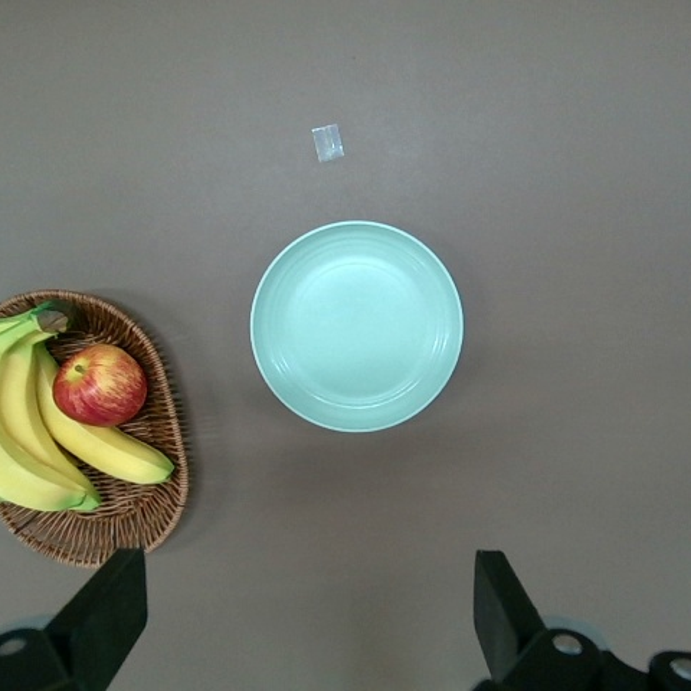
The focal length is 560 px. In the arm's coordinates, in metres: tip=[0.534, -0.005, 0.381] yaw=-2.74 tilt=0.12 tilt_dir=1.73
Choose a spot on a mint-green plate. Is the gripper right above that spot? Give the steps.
Mint-green plate: at (357, 323)
Going straight down, the gripper lands at: (347, 336)
Gap right in the picture ≈ 0.011 m
Gap up in the picture ≈ 0.013 m
Picture right, in the arm's axes = (cos(yaw), sin(yaw)) = (cos(-2.74), sin(-2.74)) = (-0.920, -0.391)
Picture up, in the arm's axes = (-sin(yaw), cos(yaw)) = (0.391, -0.920)
Move = gap right · picture right + gap up · picture up = 0.011 · (-0.920, -0.391) + 0.013 · (0.391, -0.920) = (-0.005, -0.016) m
New position = tip + move = (0.534, -0.005) + (-0.005, -0.016) = (0.529, -0.021) m
Length of the move = √((-0.005)² + (-0.016)²) = 0.017 m
Lined up (within 0.02 m)? 0.017 < 0.02, so yes
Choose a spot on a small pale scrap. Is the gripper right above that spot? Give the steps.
Small pale scrap: at (328, 143)
Going straight down, the gripper lands at: (347, 336)
Gap right in the picture ≈ -0.012 m
Gap up in the picture ≈ 0.179 m
Picture right, in the arm's axes = (cos(yaw), sin(yaw)) = (cos(-2.74), sin(-2.74)) = (-0.920, -0.391)
Picture up, in the arm's axes = (-sin(yaw), cos(yaw)) = (0.391, -0.920)
Move = gap right · picture right + gap up · picture up = -0.012 · (-0.920, -0.391) + 0.179 · (0.391, -0.920) = (0.081, -0.160) m
New position = tip + move = (0.534, -0.005) + (0.081, -0.160) = (0.615, -0.165) m
Length of the move = √(0.081² + (-0.160)²) = 0.179 m
Lined up (within 0.02 m)? 0.179 ≥ 0.02, so no
